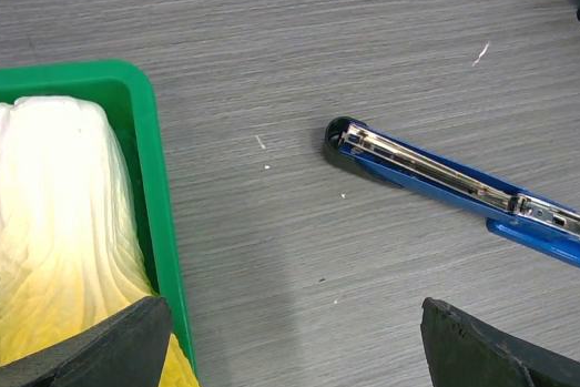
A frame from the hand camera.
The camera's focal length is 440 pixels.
the green basket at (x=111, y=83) from gripper fingertips	16 centimeters.
lateral correction for the blue stapler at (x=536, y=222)	Right by 16 centimeters.
fingertip plane to the blue stapler	13 centimeters.
